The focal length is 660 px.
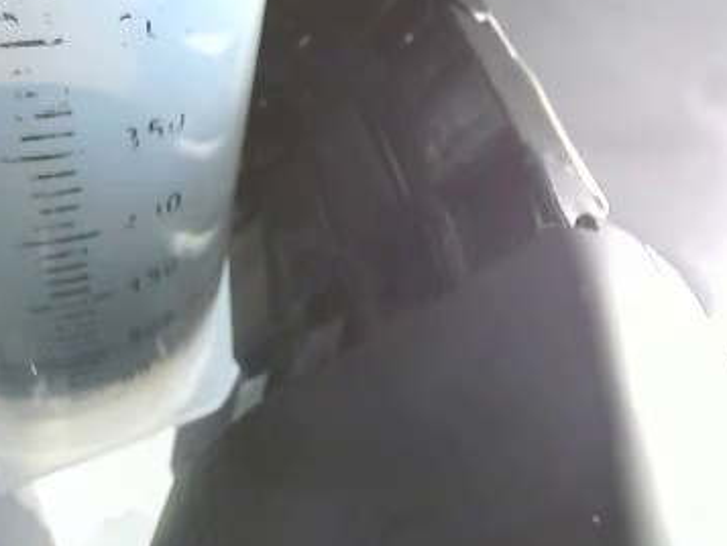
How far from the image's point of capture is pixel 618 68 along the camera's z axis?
0.313 meters

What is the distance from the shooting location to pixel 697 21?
11.35 inches

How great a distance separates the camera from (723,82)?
0.984 feet

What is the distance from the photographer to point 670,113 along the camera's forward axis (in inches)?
12.47

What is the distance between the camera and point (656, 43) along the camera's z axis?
0.985 feet

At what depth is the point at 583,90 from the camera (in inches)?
12.82

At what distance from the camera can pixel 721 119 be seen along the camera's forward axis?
311 millimetres
